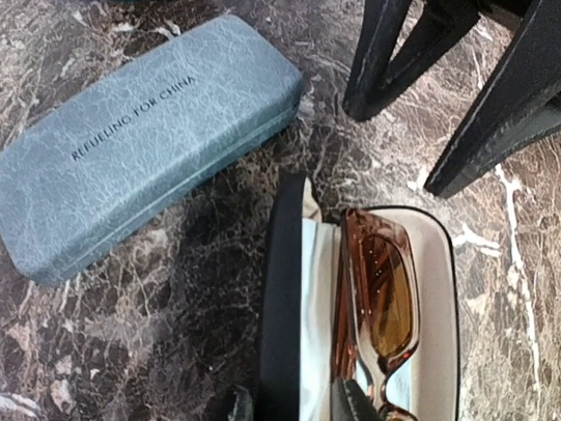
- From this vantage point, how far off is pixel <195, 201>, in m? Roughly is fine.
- 0.17 m.
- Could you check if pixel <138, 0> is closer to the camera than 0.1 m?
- No.
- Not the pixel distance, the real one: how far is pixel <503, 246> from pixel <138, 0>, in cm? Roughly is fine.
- 28 cm.
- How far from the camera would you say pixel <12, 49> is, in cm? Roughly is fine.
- 19 cm.
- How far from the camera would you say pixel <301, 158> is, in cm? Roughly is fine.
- 19 cm.
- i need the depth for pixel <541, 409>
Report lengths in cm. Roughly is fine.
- 16 cm.
